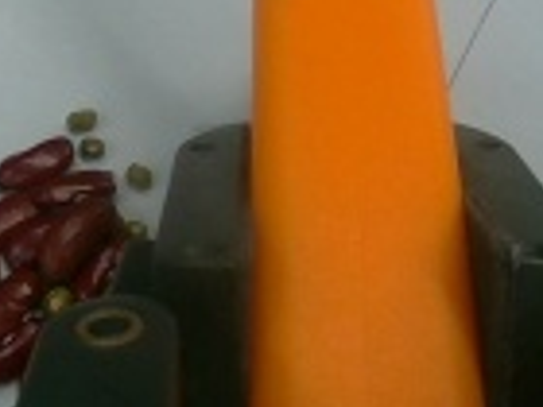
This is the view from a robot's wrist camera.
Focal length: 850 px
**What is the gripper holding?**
It is holding a smooth, bright orange object that looks like a handle or strip.

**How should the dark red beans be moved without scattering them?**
Sweep or scoop them slowly and gently so they don't roll away.

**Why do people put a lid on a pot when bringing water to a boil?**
The lid keeps heat in, so the water boils sooner.

**how far away is the point at (226, 296) from the camera in this shot
Use cm. Leave out the unit.**
7.8

**depth of the point at (362, 129)
Use cm. Leave out the unit.**
9.3

**camera to the point at (114, 129) distance pls
Use cm. Leave out the unit.**
16.8

**Is the point at (17, 358) or is the spot located at (354, 168) the farther one from the camera?**
point at (17, 358)

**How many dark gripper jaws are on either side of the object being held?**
Two, one on each side.

